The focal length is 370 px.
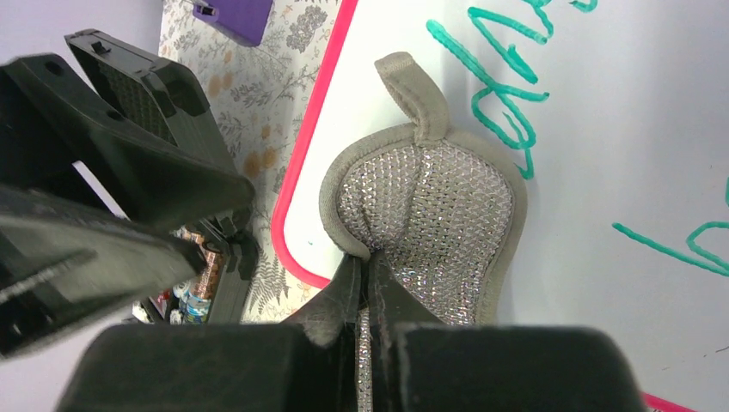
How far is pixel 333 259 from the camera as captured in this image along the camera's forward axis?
6.06 inches

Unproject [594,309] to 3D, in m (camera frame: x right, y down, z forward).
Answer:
(0.096, 0.042, 0.157)

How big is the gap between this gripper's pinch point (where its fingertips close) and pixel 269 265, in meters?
0.38

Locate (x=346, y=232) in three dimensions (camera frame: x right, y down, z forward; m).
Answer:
(-0.008, 0.007, 0.127)

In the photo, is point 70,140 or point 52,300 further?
point 70,140

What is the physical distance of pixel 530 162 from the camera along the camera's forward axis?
0.481ft

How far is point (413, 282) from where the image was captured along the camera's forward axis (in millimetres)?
134

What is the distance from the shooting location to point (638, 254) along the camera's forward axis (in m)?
0.15

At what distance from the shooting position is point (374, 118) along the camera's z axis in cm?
14.5

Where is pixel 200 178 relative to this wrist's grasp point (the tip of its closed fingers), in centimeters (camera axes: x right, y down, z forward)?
(-7.9, -3.4, 2.8)

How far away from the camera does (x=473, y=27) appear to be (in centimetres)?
13.8

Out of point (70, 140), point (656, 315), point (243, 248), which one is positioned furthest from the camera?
point (243, 248)

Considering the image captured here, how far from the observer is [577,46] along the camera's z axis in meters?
0.14

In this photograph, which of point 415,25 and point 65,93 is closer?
point 415,25

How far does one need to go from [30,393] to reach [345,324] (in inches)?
37.66

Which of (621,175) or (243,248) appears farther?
(243,248)

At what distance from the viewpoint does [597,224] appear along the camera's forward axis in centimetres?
15.0

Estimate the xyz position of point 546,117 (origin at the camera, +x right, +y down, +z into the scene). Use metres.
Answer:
(0.069, -0.036, 0.143)

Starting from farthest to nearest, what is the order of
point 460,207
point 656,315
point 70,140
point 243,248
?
1. point 243,248
2. point 70,140
3. point 656,315
4. point 460,207

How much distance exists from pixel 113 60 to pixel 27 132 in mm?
284

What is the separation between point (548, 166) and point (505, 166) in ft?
0.10

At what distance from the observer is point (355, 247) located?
12.7 cm

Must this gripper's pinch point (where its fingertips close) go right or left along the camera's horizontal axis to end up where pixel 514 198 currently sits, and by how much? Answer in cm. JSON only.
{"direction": "right", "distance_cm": 5.2}

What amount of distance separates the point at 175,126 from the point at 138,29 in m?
0.59

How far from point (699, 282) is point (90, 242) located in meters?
0.24

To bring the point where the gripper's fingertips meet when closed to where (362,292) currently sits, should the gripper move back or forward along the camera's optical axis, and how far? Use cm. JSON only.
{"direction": "back", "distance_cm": 4.3}

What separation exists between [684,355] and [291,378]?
0.656ft
